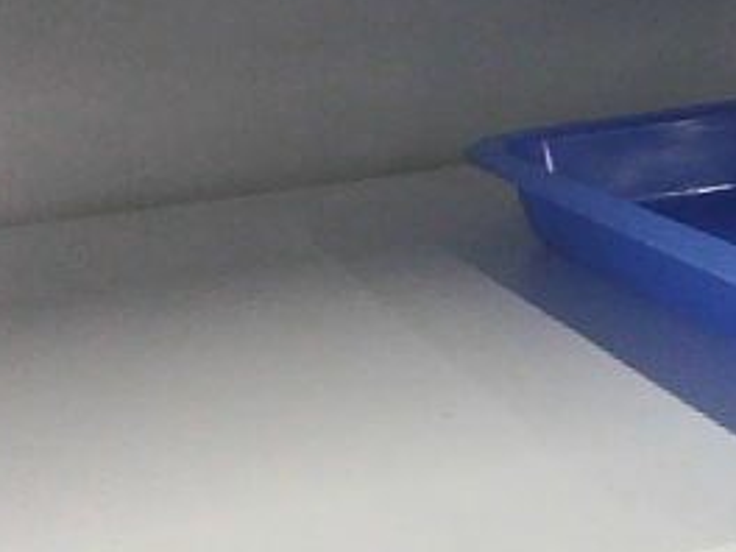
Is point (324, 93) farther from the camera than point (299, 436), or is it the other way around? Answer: Point (324, 93).
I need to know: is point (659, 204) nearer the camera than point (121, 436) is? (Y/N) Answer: N
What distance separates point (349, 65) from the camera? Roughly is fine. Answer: Point (349, 65) sits about 57 cm away.
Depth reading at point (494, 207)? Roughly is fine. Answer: The camera is 50 cm from point (494, 207).
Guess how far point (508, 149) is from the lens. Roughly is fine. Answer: 46 cm.
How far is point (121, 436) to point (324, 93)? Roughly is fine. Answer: About 28 cm.
